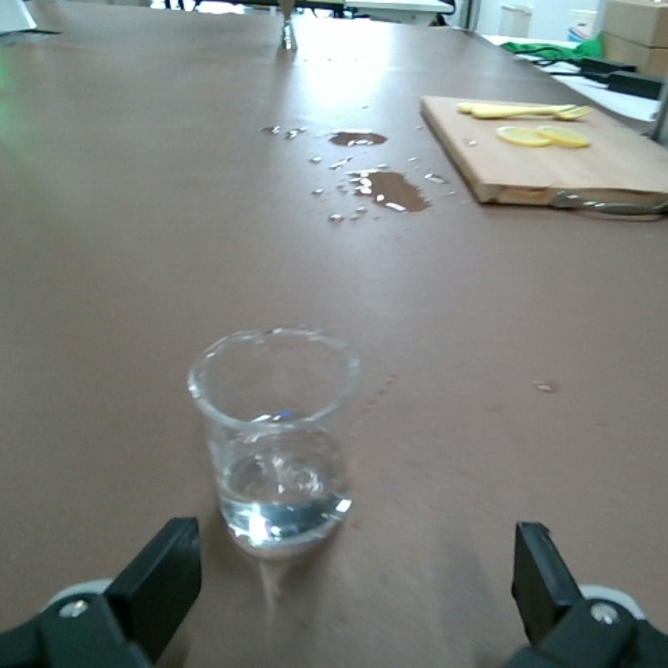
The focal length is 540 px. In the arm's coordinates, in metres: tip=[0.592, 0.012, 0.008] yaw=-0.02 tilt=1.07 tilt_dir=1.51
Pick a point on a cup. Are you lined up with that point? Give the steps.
Cup: pixel (272, 393)
Where the gripper would land if lowered vertically: (360, 564)
Offset right in the image ≈ -0.037 m
Offset up in the image ≈ 0.061 m
Image right, in the arm's axes = (cos(yaw), sin(yaw)) = (cos(-0.02), sin(-0.02)) = (1.000, -0.020)
Image up, in the arm's axes = (-sin(yaw), cos(yaw)) = (0.020, 1.000)
Move = offset right * image right + offset up * image up = -0.037 * (1.000, -0.020) + 0.061 * (0.020, 1.000) = (-0.036, 0.062) m
Target = tip + move = (0.592, 0.012) + (-0.036, 0.062) = (0.556, 0.074) m
Distance to move = sqrt((-0.036)^2 + 0.062^2) = 0.072 m
Lined up (within 0.02 m)? 0.072 >= 0.02, so no
